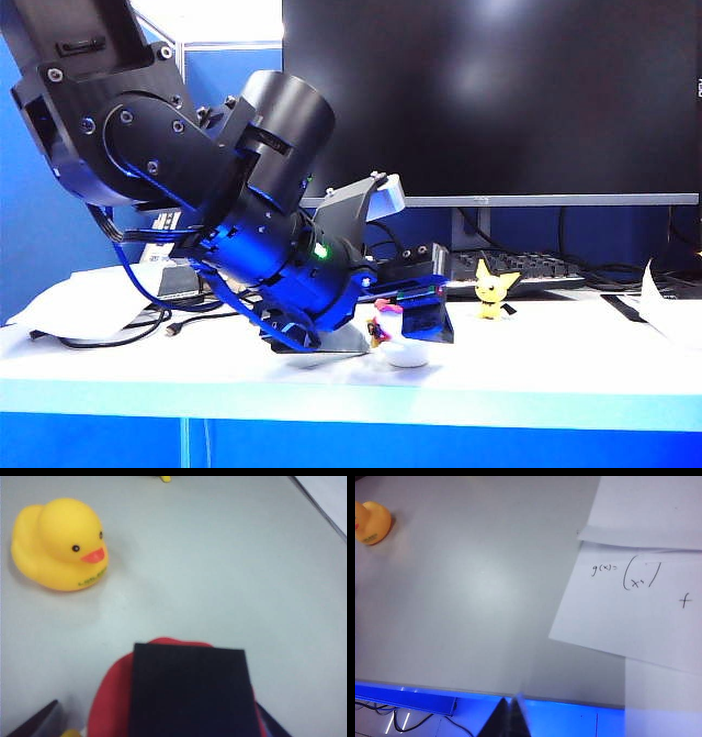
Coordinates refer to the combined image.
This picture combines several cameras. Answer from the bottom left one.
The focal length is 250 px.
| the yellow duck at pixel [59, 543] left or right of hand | left |
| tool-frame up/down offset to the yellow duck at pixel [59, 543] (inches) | up: 2 |
